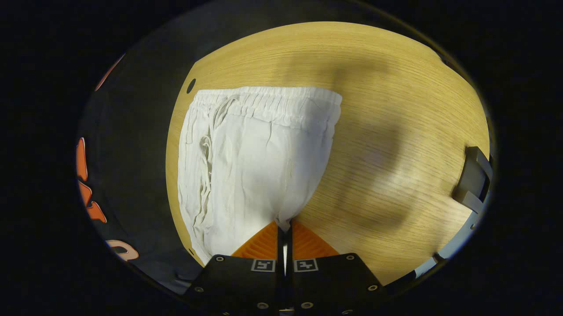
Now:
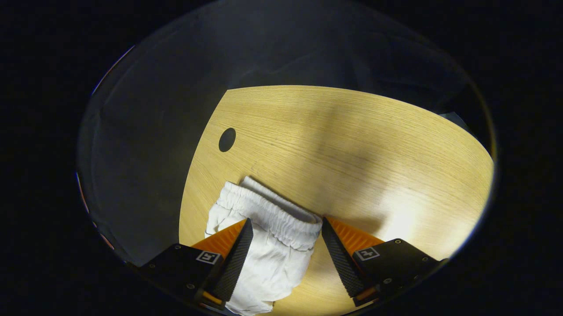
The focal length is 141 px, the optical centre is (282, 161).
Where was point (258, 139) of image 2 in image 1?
[211, 70]
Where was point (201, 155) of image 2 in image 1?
[179, 103]
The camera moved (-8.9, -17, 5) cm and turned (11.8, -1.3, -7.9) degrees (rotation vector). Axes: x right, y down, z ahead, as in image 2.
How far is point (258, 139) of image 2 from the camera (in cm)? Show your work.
Match in image 1: (211, 70)
Lens distortion: too large to triangulate
Depth ≈ 23.5 cm
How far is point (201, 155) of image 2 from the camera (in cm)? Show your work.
Match in image 1: (179, 103)
Lens distortion: too large to triangulate
Depth ≈ 33.7 cm
